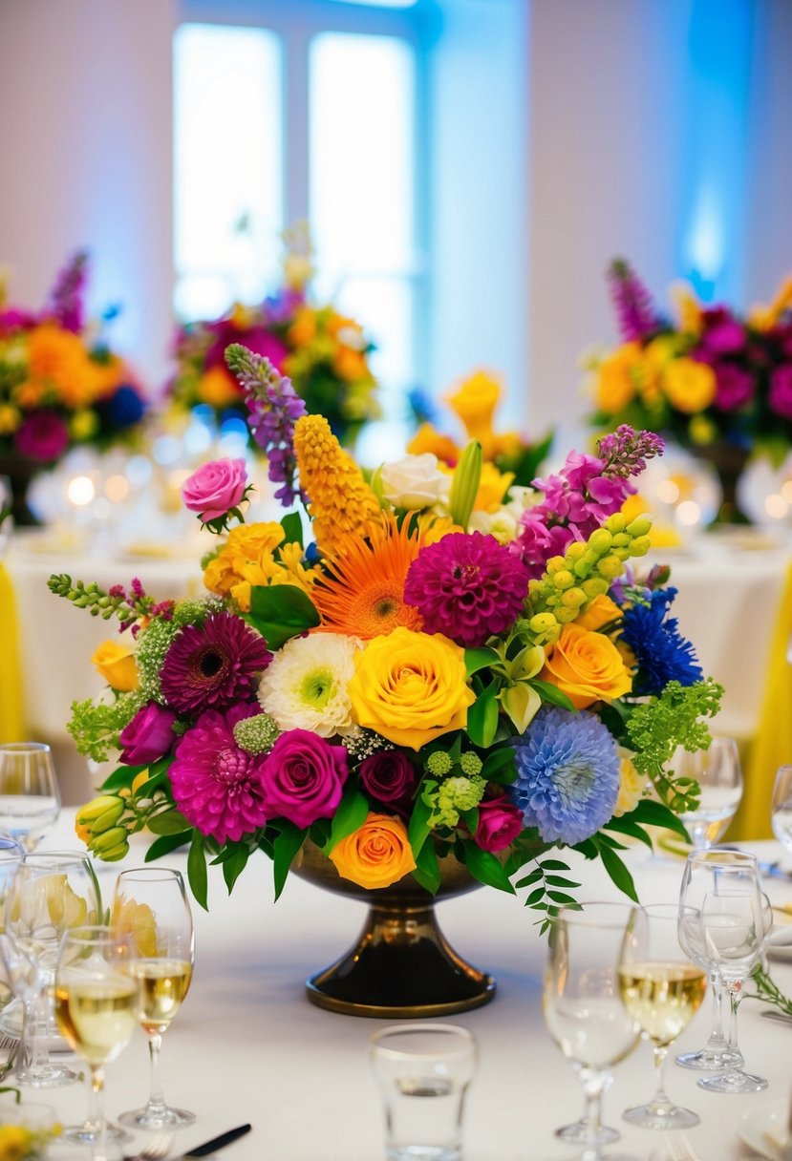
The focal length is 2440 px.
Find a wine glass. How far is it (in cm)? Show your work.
Pixel: (157, 969)
Endpoints: (152, 867), (161, 1128)
Apparent size = √((161 - 152)² + (1128 - 867)²) = 261 px
Real size ≈ 18.2 cm
Depth = focal length · real size / apparent size = 2440 · 18.2 / 261 = 170.1 cm
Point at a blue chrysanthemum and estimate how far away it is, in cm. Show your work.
Pixel: (566, 774)
Endpoints: (565, 709), (567, 842)
Apparent size = √((567 - 565)² + (842 - 709)²) = 133 px
Real size ≈ 10.0 cm
Depth = focal length · real size / apparent size = 2440 · 10.0 / 133 = 183.5 cm
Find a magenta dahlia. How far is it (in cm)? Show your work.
Pixel: (219, 778)
Endpoints: (209, 709), (226, 840)
Apparent size = √((226 - 209)² + (840 - 709)²) = 132 px
Real size ≈ 10.0 cm
Depth = focal length · real size / apparent size = 2440 · 10.0 / 132 = 184.8 cm
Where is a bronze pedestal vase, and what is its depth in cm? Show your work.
Pixel: (396, 950)
Endpoints: (296, 861), (466, 1010)
Apparent size = √((466 - 296)² + (1010 - 861)²) = 226 px
Real size ≈ 18.2 cm
Depth = focal length · real size / apparent size = 2440 · 18.2 / 226 = 196.5 cm
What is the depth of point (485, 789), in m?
1.875
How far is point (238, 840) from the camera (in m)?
1.843
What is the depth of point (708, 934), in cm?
180.0
